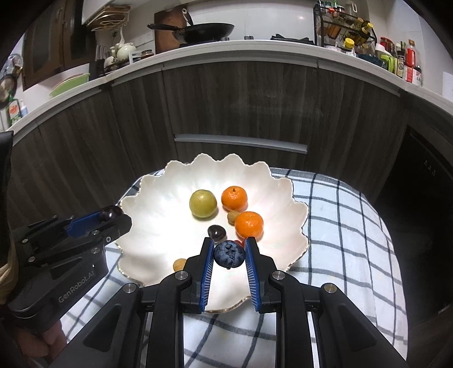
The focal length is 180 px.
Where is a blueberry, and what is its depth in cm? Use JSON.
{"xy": [228, 253], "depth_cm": 11.0}
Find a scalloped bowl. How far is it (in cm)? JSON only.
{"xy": [166, 233], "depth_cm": 28.1}
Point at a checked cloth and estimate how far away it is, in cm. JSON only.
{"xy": [351, 253], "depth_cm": 22.7}
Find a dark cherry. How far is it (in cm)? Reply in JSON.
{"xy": [109, 212], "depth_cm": 14.5}
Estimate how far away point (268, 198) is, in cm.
30.4
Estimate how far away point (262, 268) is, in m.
0.080
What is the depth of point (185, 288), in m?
0.068
